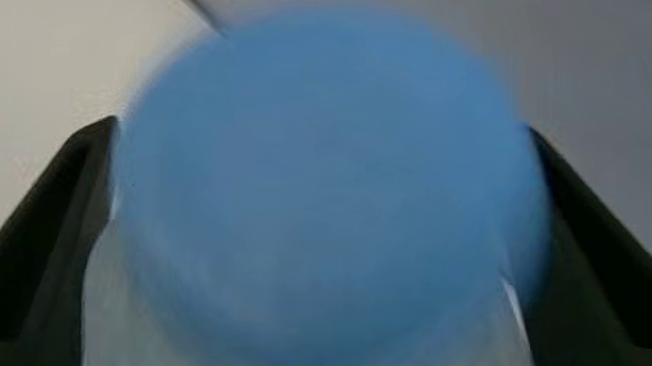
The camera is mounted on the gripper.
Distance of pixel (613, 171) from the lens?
190 mm
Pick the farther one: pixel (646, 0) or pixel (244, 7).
Pixel (244, 7)
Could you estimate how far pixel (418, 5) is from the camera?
208 mm
